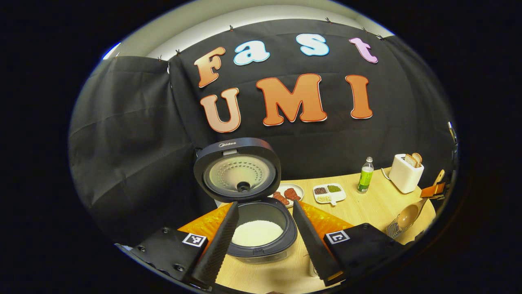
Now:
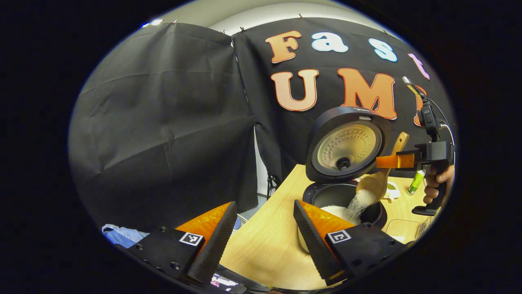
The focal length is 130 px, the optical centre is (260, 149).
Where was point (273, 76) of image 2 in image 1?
[202, 101]
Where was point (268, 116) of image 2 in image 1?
[207, 139]
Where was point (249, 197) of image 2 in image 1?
hidden
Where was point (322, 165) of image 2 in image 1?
[226, 190]
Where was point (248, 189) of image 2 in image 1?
[208, 205]
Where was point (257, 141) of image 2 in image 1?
hidden
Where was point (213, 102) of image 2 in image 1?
[151, 138]
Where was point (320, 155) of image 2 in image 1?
[216, 184]
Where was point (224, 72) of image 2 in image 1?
[159, 105]
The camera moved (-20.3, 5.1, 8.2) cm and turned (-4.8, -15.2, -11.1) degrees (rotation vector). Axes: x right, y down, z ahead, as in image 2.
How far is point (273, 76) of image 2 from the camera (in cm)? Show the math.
In image 1: (202, 101)
Lens distortion: too large to triangulate
Depth ≈ 77.5 cm
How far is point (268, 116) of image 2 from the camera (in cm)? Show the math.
In image 1: (207, 139)
Lens distortion: too large to triangulate
Depth ≈ 96.3 cm
